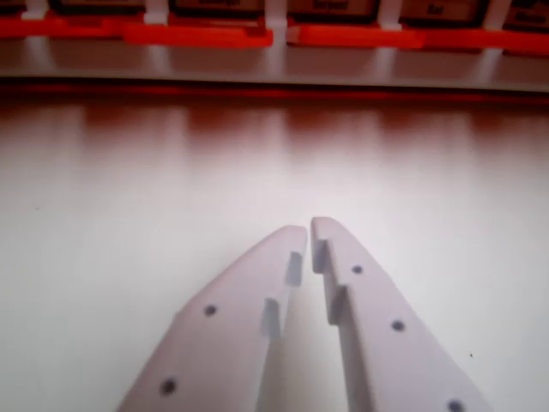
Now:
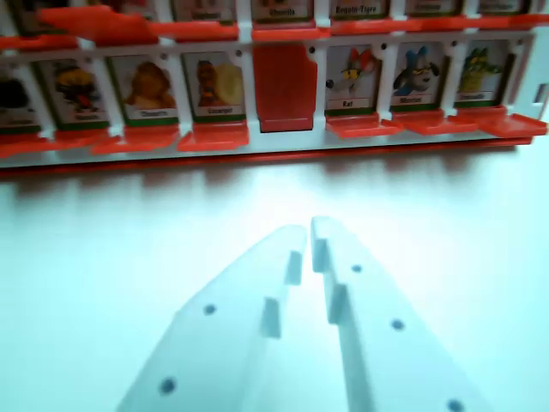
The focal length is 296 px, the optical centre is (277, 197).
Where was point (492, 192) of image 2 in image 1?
out of view
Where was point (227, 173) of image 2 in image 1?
[224, 116]
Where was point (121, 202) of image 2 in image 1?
[47, 149]
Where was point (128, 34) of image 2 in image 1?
out of view
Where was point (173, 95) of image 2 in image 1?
out of view
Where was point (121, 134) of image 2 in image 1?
[38, 25]
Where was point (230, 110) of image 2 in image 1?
[236, 2]
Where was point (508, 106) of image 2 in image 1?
out of view
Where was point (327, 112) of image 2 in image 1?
[401, 20]
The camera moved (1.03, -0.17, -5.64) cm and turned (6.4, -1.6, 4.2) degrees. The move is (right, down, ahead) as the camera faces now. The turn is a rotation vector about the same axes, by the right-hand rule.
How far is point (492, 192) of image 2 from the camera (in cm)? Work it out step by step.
Same point in image 1: out of view, so can't triangulate
Depth by eye ≈ 15.7 cm
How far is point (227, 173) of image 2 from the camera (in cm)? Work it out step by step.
Same point in image 1: (224, 116)
Lens distortion: small
Without the rotation = (224, 116) rotated by (-6.4, 1.6, -4.2) degrees = (229, 155)
Shift in y = 155 − 173 = -18 px
Pixels from centre = 155 − 197 = -42 px
Depth = (focal length × move down − pixels from centre × move ahead) / shift = (296 × (-0.17) − (-42) × (-5.64)) / (-18) = (-50.32 − 236.88) / (-18) = -287.2 / (-18) = 16.0 cm
